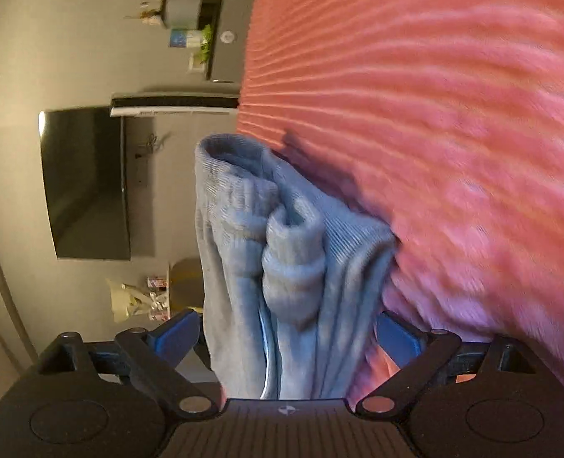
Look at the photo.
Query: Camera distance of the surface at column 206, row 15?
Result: Around 1.22 meters.
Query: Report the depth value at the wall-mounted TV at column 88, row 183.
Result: About 1.69 meters from the camera.
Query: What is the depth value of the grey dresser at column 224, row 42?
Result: Its depth is about 1.19 meters.
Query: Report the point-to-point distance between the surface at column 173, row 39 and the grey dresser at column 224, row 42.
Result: I get 0.46 meters.
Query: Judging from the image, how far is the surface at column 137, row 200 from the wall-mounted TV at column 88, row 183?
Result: They're about 0.38 meters apart.
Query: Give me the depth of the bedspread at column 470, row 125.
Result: 0.09 meters or so.
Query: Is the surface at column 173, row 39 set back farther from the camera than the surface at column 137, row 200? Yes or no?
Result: no
